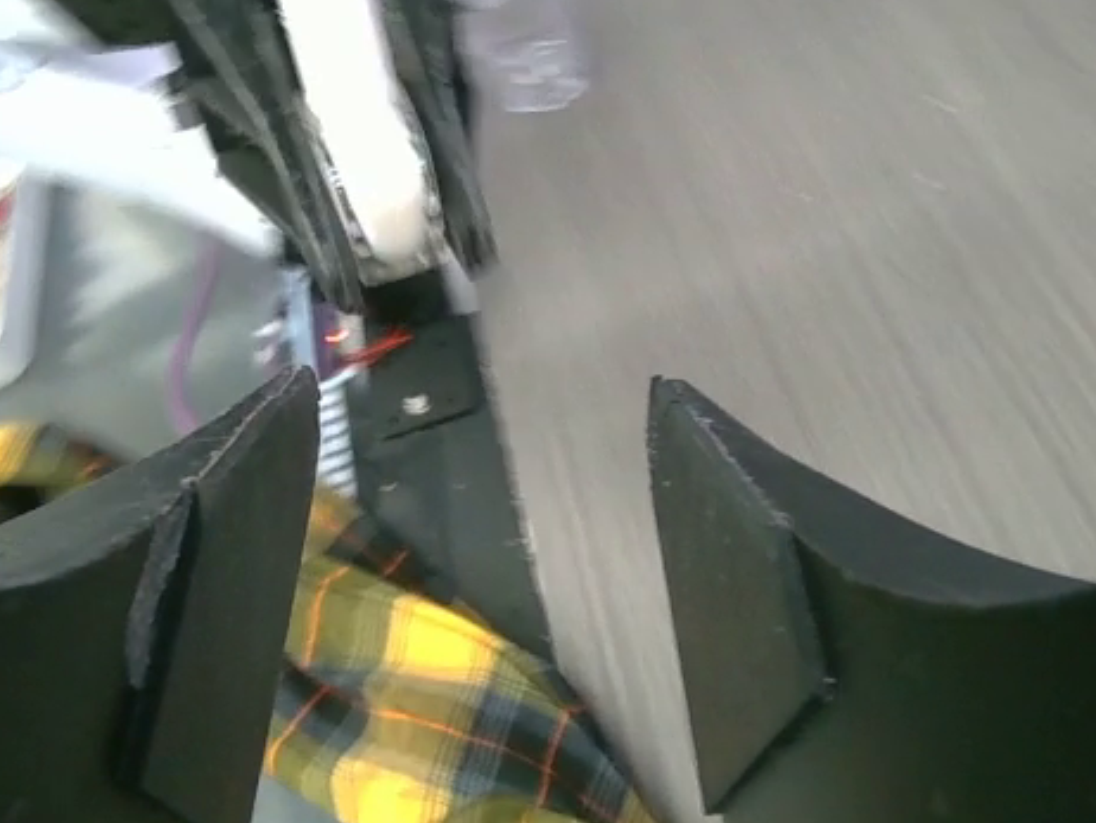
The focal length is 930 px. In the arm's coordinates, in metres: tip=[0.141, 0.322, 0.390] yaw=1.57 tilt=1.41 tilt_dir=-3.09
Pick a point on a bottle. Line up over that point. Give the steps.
Bottle: at (347, 72)
Spot straight below the gripper: (736, 680)
Error right in the image ≈ -0.018 m
Error up in the image ≈ 0.057 m
Image right, in the arm's axes = (cos(yaw), sin(yaw)) = (cos(1.57), sin(1.57)) = (0.001, 1.000)
Image up, in the arm's axes = (-sin(yaw), cos(yaw)) = (-1.000, 0.001)
Move = error right × image right + error up × image up = -0.018 × (0.001, 1.000) + 0.057 × (-1.000, 0.001) = (-0.057, -0.018) m
New position = tip + move = (0.141, 0.322) + (-0.057, -0.018) = (0.084, 0.304) m
Distance to move = √((-0.057)² + (-0.018)²) = 0.060 m
Lined up to begin with (within 0.02 m)? 0.060 ≥ 0.02, so no
